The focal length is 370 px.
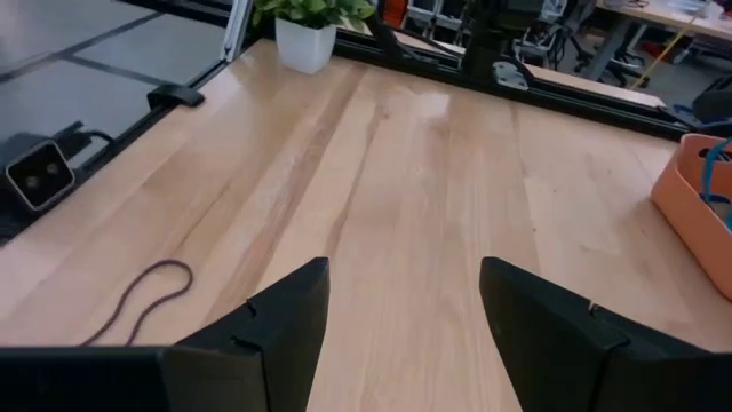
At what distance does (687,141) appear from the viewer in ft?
1.381

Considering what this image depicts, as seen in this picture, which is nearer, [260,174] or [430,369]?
[430,369]

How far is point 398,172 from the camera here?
40.7 cm

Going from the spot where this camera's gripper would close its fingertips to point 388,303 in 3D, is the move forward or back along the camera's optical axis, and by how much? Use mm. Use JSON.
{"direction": "forward", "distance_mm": 177}

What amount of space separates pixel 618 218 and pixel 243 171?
41.0 centimetres

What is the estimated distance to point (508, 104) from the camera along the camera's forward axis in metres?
0.576

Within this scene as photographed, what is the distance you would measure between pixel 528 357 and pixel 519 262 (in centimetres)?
28.0

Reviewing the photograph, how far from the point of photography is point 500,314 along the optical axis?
93 mm

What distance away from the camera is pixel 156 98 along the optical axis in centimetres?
42.2

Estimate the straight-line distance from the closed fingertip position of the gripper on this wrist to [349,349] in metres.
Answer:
0.167

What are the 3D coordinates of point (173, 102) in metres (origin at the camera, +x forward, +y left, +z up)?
(0.425, 0.223, 0.122)

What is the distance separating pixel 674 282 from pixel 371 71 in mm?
462

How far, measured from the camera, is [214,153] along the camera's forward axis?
37.6cm

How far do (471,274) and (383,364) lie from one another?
117 mm

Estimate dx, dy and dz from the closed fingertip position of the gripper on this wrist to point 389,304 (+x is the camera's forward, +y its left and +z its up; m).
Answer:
(0.177, -0.006, -0.056)

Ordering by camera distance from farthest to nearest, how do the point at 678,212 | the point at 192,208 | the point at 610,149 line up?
the point at 610,149, the point at 678,212, the point at 192,208

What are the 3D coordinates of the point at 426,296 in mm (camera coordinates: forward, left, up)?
(297, -47, -71)

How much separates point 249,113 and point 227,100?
4.1cm

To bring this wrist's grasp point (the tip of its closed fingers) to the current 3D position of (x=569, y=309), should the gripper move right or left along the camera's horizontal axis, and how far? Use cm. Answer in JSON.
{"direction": "right", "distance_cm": 2.9}

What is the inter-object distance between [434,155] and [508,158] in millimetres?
100

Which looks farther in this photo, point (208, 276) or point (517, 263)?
point (517, 263)

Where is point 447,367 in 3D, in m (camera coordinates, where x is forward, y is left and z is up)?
(0.258, -0.056, -0.111)

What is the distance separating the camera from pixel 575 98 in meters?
0.606

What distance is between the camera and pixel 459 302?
0.978 ft

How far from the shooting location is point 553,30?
187.0 centimetres

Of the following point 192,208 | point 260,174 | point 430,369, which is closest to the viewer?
point 430,369

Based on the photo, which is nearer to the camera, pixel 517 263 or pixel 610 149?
pixel 517 263
